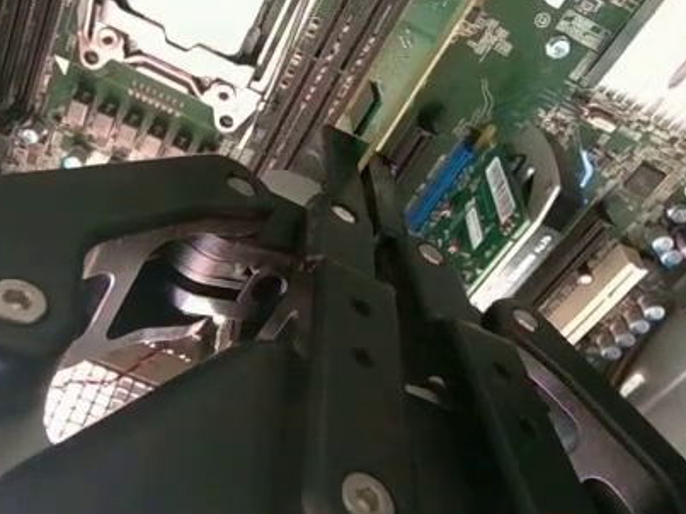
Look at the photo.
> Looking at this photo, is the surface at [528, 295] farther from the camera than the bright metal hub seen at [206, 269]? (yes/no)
yes
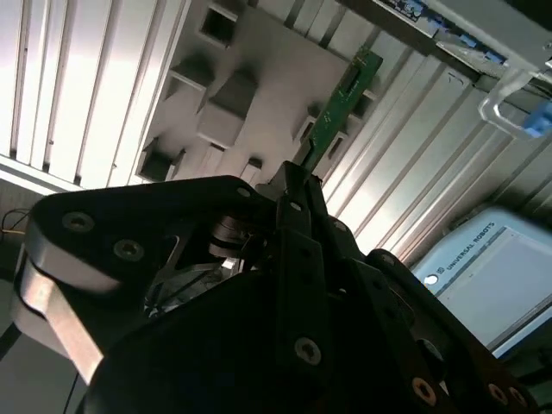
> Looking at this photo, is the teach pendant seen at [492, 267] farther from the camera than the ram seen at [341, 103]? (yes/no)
yes
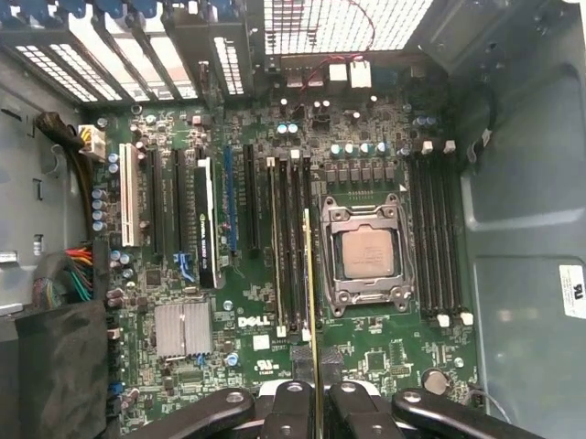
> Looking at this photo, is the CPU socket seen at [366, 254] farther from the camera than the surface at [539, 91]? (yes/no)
yes
